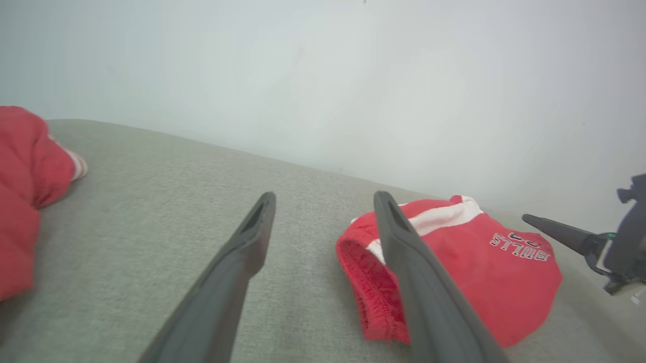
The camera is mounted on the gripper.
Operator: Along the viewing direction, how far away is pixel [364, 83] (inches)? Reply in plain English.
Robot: The camera is separated from pixel [364, 83] by 17.5 inches.
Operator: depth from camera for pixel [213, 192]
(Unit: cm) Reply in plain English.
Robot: In this image, the depth of pixel [213, 192] is roughly 24.5 centimetres.
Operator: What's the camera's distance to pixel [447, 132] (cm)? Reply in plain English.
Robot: From the viewpoint of this photo, pixel [447, 132] is 50.5 centimetres away.
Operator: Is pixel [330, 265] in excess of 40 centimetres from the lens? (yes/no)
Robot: no
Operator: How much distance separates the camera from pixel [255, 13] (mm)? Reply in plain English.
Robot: Pixel [255, 13] has a depth from the camera of 379 millimetres.
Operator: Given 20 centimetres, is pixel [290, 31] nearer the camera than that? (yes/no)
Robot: no
